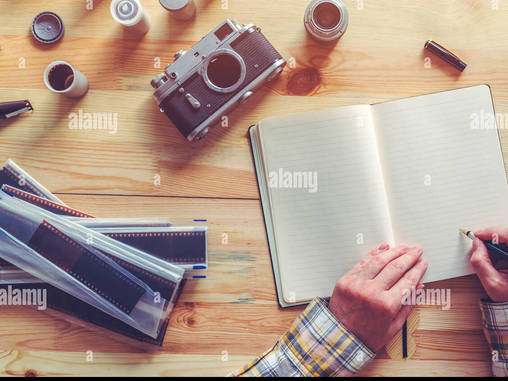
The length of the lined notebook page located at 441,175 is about 203 mm.
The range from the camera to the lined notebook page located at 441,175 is 545 mm.
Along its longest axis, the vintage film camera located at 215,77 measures 132 mm.
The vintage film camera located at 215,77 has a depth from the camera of 521 mm.
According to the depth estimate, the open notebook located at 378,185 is 542 mm from the camera.
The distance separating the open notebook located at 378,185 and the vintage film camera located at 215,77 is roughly 212 mm.
